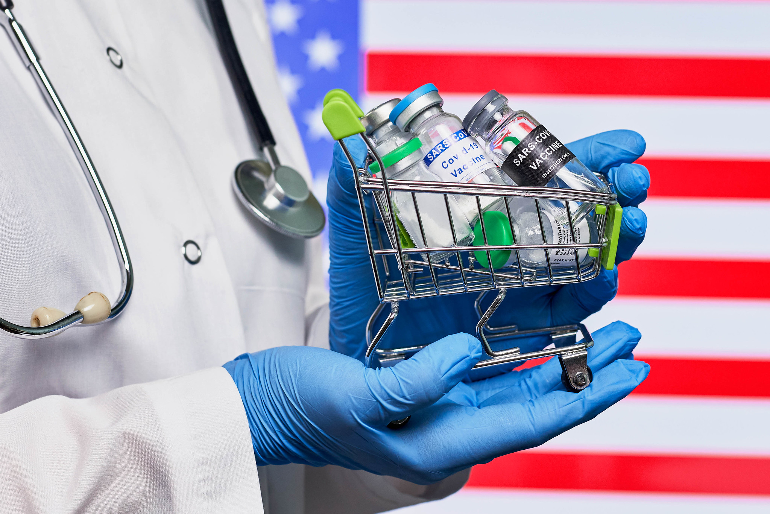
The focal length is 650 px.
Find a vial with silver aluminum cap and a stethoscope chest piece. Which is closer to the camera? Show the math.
Vial with silver aluminum cap: pixel (529, 149), depth ≈ 24.0 cm
Stethoscope chest piece: pixel (279, 198), depth ≈ 33.0 cm
Depths: 24.0 < 33.0
Answer: vial with silver aluminum cap
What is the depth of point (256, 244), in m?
0.33
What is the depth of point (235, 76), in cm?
35.5
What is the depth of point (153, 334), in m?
0.27
